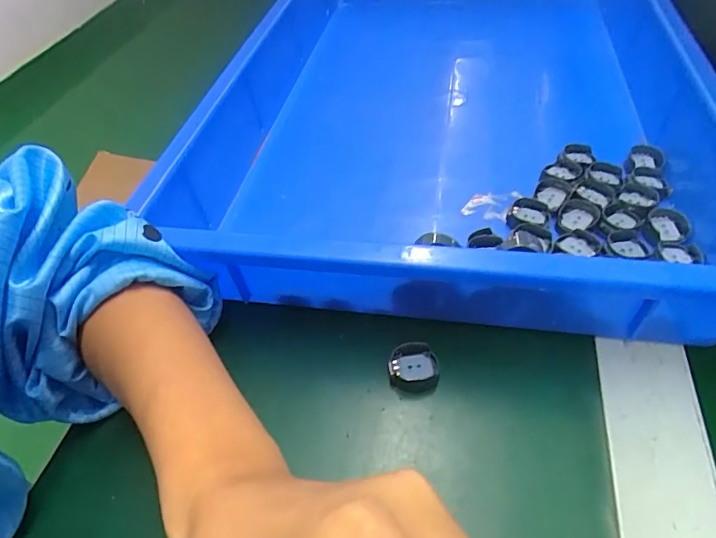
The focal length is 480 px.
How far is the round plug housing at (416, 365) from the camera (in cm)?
28.0
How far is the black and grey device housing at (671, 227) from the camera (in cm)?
32.4
